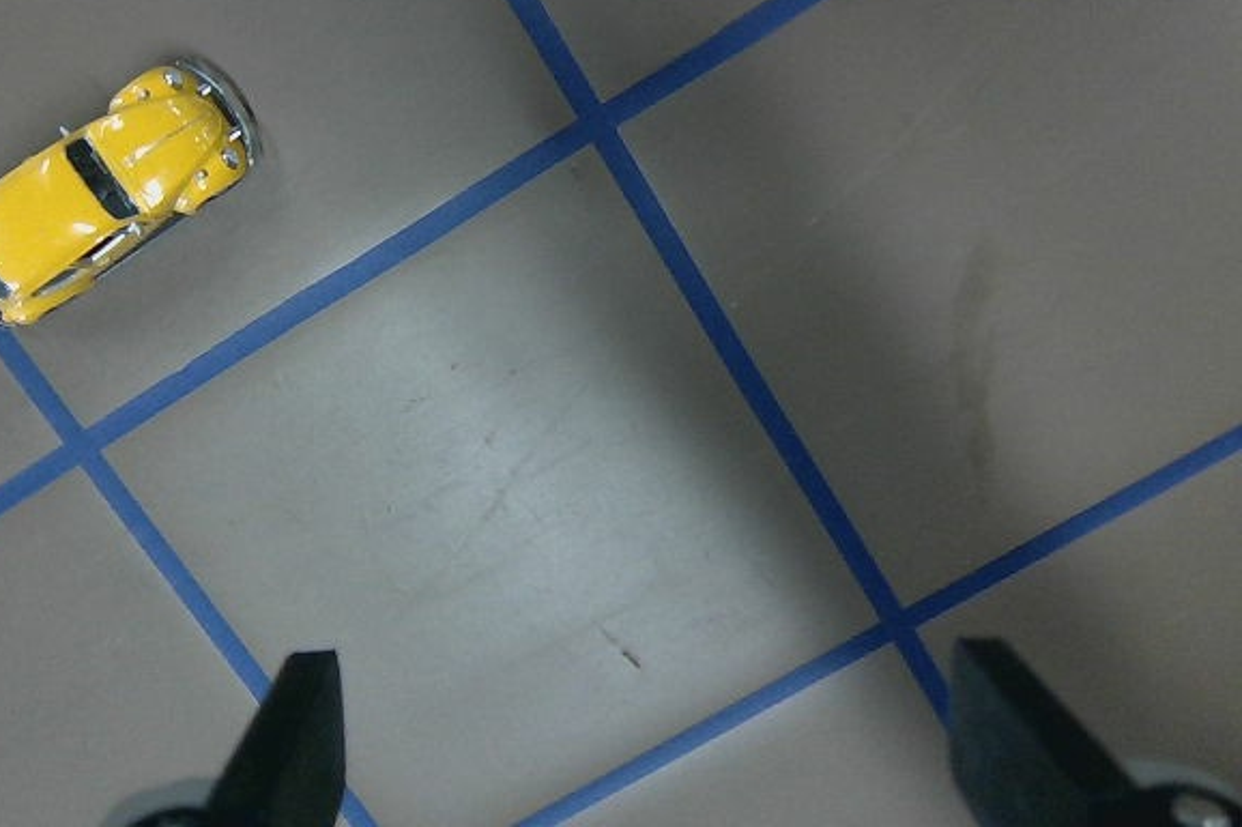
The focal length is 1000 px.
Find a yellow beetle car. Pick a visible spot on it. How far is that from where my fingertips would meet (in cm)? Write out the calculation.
Where the fingertips would meet: pixel (637, 672), depth ≈ 16.0 cm
Yellow beetle car: pixel (35, 237), depth ≈ 34.1 cm
Ahead = object depth - fingertip depth = 34.1 - 16.0 = 18.1 cm
Right of the fingertips ≈ -19.2 cm
Down from the fingertips ≈ -8.4 cm
Distance = sqrt(ahead^2 + right^2 + down^2) = sqrt(18.1^2 + (-19.2)^2 + (-8.4)^2) = 27.7 cm
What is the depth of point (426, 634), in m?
0.415
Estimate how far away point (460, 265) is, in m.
0.383
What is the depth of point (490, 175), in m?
0.376
